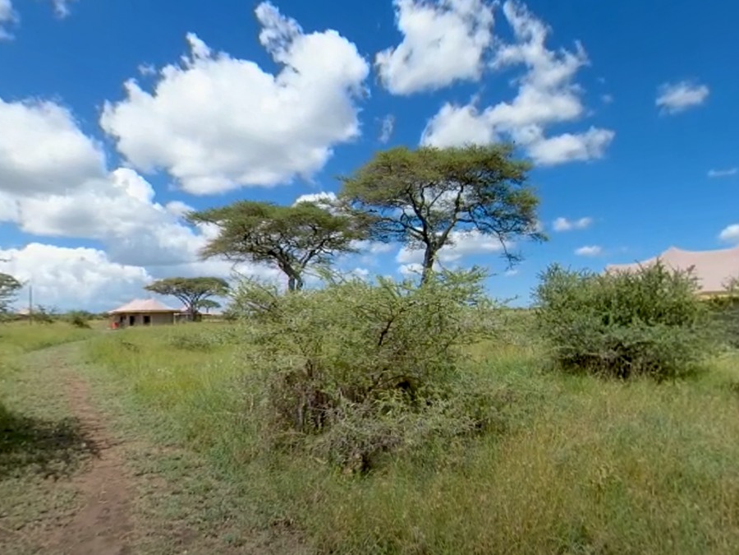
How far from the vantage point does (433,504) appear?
345 centimetres

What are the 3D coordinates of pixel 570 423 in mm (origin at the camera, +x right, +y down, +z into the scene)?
(1935, 1413, 4915)

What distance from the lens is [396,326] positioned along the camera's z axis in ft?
16.9

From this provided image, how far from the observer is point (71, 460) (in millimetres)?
5086

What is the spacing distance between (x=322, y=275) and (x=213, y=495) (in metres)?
2.63

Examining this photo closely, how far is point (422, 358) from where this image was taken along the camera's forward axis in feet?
17.2

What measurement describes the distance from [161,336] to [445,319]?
1891 cm

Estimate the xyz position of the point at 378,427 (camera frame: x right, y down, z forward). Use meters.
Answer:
(0.08, 1.36, 4.54)

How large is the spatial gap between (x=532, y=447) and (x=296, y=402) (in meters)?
2.40

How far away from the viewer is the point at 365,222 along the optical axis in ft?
76.9

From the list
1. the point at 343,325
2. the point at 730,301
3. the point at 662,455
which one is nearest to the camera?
the point at 662,455

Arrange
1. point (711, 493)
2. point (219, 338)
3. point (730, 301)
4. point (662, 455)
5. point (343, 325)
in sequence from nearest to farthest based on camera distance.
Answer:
point (711, 493)
point (662, 455)
point (343, 325)
point (219, 338)
point (730, 301)

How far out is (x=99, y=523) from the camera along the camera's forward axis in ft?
12.4

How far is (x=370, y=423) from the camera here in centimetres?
460

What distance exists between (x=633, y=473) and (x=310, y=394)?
295 centimetres

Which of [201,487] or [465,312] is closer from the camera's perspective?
[201,487]

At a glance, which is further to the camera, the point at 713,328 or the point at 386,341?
the point at 713,328

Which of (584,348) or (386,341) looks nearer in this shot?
(386,341)

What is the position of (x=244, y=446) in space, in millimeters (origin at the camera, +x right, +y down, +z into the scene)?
(-1298, 1750, 5141)

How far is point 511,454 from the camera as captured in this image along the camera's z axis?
13.6 feet

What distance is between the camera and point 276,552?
3407 millimetres

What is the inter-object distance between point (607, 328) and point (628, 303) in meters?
0.77

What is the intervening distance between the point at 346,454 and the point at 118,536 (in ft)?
6.31
